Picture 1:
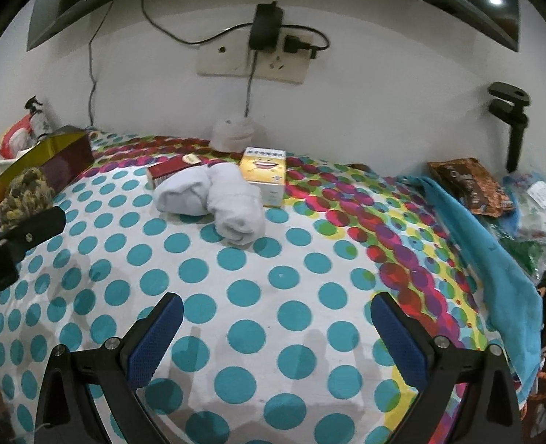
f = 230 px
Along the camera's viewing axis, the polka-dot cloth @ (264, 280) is 17cm out.
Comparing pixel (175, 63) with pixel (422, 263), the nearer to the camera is pixel (422, 263).
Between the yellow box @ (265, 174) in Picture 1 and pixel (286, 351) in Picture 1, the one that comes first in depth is pixel (286, 351) in Picture 1.
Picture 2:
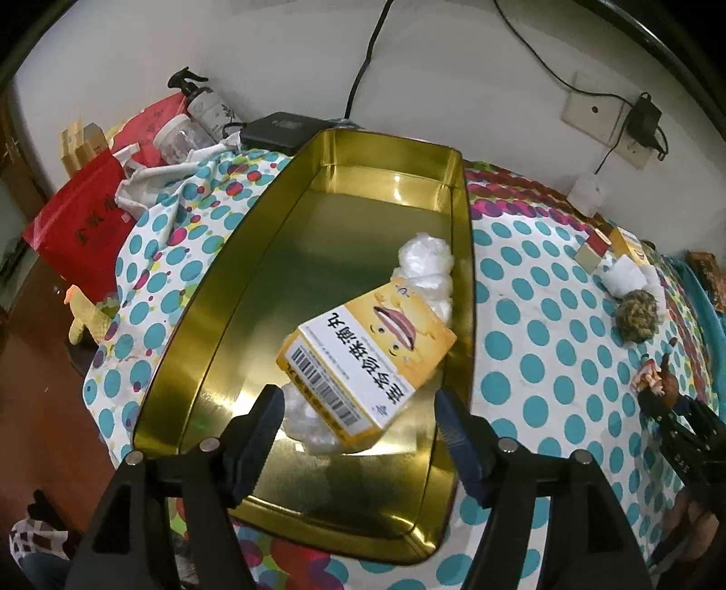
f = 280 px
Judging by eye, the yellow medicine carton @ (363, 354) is 11cm from the camera.
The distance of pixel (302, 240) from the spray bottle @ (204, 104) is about 35cm.
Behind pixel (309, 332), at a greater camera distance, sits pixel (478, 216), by 16cm.
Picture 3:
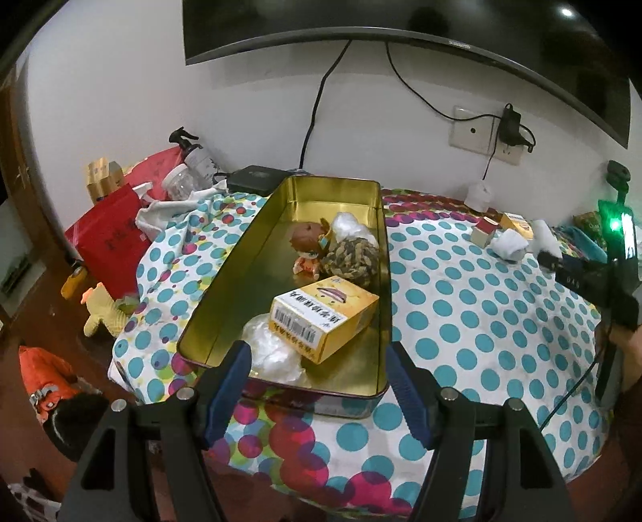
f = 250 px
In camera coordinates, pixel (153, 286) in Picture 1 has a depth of 15cm.
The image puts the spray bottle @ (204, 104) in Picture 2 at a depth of 31cm.
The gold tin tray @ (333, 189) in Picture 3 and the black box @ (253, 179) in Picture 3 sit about 18cm from each other.
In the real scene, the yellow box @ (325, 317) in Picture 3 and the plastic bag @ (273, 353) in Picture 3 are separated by 5cm, point to point.
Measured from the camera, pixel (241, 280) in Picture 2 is 19cm away.
